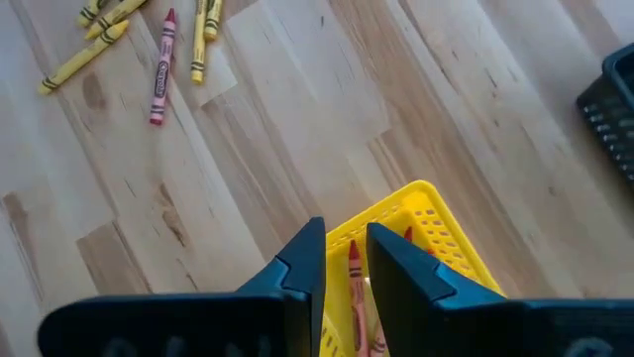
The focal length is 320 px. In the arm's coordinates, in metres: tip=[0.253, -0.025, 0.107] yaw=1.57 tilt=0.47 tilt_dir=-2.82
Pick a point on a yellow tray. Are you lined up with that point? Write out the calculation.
Yellow tray: pixel (432, 217)
Going straight down, the gripper lands at: (361, 224)
Error right in the image ≈ 0.039 m
Error up in the image ≈ 0.003 m
Image right, in the arm's axes = (cos(yaw), sin(yaw)) = (cos(1.57), sin(1.57)) = (0.001, 1.000)
Image up, in the arm's axes = (-sin(yaw), cos(yaw)) = (-1.000, 0.001)
Move = error right × image right + error up × image up = 0.039 × (0.001, 1.000) + 0.003 × (-1.000, 0.001) = (-0.003, 0.039) m
New position = tip + move = (0.253, -0.025) + (-0.003, 0.039) = (0.250, 0.014) m
Distance to move = √((-0.003)² + 0.039²) = 0.039 m
Lined up (within 0.02 m)? 0.039 ≥ 0.02, so no
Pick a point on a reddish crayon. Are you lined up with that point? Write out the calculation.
Reddish crayon: pixel (157, 112)
Going straight down, the gripper lands at: (361, 224)
Error right in the image ≈ -0.157 m
Error up in the image ≈ 0.081 m
Image right, in the arm's axes = (cos(yaw), sin(yaw)) = (cos(1.57), sin(1.57)) = (0.001, 1.000)
Image up, in the arm's axes = (-sin(yaw), cos(yaw)) = (-1.000, 0.001)
Move = error right × image right + error up × image up = -0.157 × (0.001, 1.000) + 0.081 × (-1.000, 0.001) = (-0.081, -0.157) m
New position = tip + move = (0.253, -0.025) + (-0.081, -0.157) = (0.172, -0.182) m
Distance to move = √((-0.081)² + (-0.157)²) = 0.177 m
Lined up (within 0.02 m)? 0.177 ≥ 0.02, so no
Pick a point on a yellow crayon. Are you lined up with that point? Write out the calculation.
Yellow crayon: pixel (115, 31)
Going straight down, the gripper lands at: (361, 224)
Error right in the image ≈ -0.196 m
Error up in the image ≈ 0.149 m
Image right, in the arm's axes = (cos(yaw), sin(yaw)) = (cos(1.57), sin(1.57)) = (0.001, 1.000)
Image up, in the arm's axes = (-sin(yaw), cos(yaw)) = (-1.000, 0.001)
Move = error right × image right + error up × image up = -0.196 × (0.001, 1.000) + 0.149 × (-1.000, 0.001) = (-0.149, -0.196) m
New position = tip + move = (0.253, -0.025) + (-0.149, -0.196) = (0.104, -0.221) m
Distance to move = √((-0.149)² + (-0.196)²) = 0.246 m
Lined up (within 0.02 m)? 0.246 ≥ 0.02, so no
